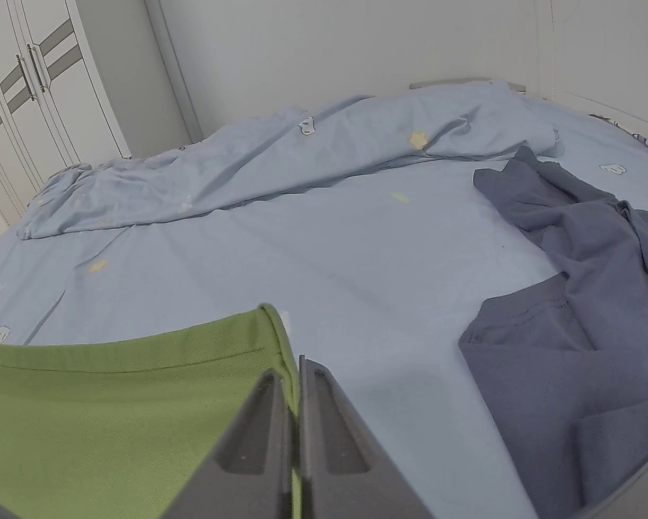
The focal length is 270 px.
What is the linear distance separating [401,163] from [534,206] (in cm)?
21.8

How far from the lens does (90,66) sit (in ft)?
2.12

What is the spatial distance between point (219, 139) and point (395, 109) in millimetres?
374

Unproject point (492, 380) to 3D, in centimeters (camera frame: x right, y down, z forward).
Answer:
(10.2, 7.4, 14.8)

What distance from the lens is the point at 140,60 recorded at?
882 millimetres

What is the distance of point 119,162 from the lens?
0.72m

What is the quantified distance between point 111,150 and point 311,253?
3.793 ft

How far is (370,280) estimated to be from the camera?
9.32 inches

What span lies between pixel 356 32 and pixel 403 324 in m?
1.35

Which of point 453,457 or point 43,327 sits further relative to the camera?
point 43,327

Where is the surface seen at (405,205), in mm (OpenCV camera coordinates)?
(98, -63, 319)

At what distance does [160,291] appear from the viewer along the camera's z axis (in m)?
0.26

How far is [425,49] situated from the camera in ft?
3.44

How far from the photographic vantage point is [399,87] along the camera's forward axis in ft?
3.82

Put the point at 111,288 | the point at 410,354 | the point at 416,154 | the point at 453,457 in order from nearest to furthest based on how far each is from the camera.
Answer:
the point at 453,457, the point at 410,354, the point at 111,288, the point at 416,154

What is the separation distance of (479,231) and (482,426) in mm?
186

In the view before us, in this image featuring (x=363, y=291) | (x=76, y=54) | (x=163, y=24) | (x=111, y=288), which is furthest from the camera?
(x=163, y=24)

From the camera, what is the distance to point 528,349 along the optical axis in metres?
0.15

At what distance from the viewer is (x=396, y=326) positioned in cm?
19.7

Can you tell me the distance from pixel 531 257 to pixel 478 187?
13.1 centimetres

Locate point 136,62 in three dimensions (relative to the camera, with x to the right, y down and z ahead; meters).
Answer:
(-0.828, -0.872, 0.852)

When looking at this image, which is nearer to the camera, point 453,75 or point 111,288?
point 111,288

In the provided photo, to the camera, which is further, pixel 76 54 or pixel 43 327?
pixel 76 54
